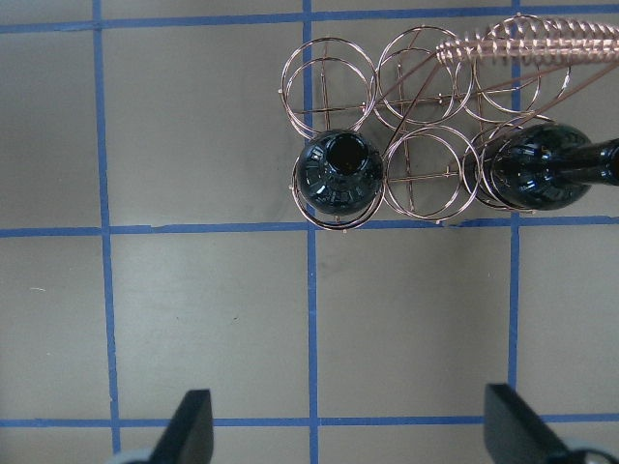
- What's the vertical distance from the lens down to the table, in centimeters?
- 53 cm
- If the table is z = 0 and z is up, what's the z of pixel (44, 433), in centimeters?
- 0 cm
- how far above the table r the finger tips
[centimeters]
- 37 cm
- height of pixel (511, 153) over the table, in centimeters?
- 15 cm
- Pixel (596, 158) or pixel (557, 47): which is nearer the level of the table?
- Pixel (596, 158)
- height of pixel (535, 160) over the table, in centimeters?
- 17 cm
